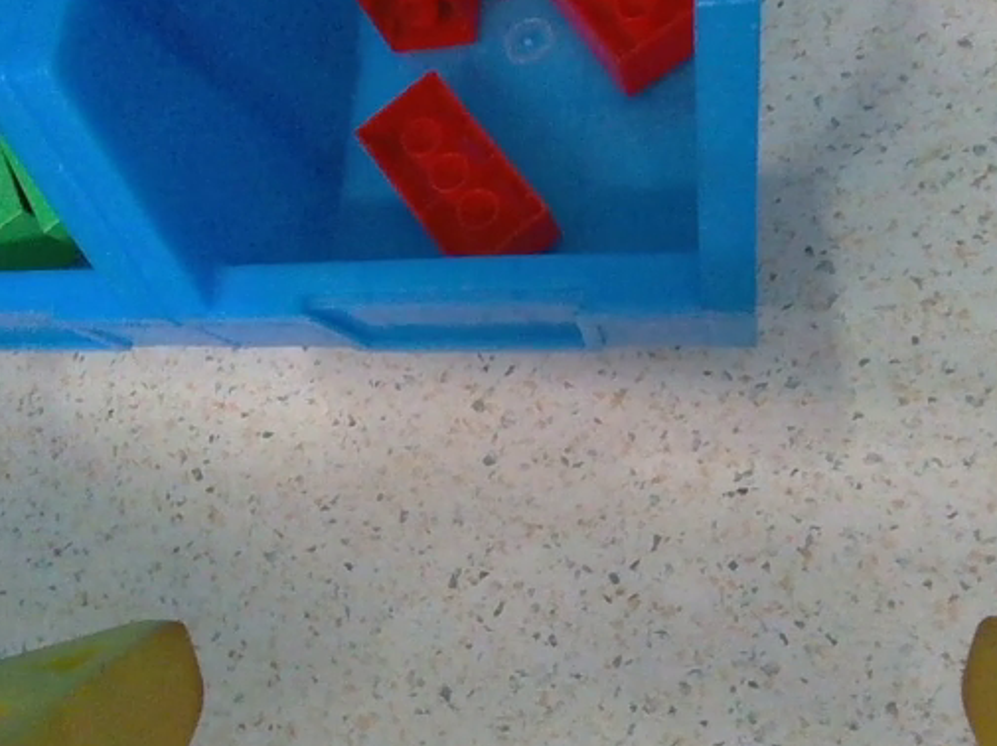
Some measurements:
to line up with the small red plastic brick at column 449, row 168, should the gripper go left or right?
A. right
B. left
B
Hey, if I nudge the gripper 8 cm forward, are the fingertips going to end up past the small red plastic brick at column 449, row 168?
A. Yes
B. No
B
As seen in this image, should the gripper go down or up to line up with the small red plastic brick at column 449, row 168?
A. down
B. up
B
